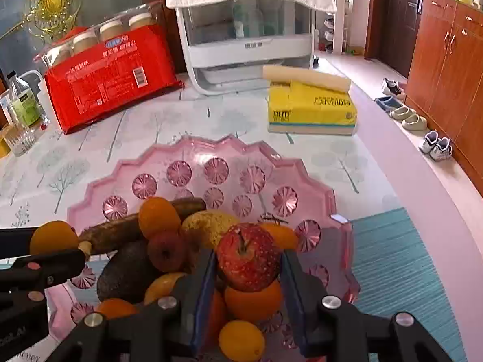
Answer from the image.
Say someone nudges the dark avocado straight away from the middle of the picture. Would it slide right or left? left
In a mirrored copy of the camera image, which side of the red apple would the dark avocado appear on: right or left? right
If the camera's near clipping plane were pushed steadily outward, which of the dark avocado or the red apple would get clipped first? the red apple
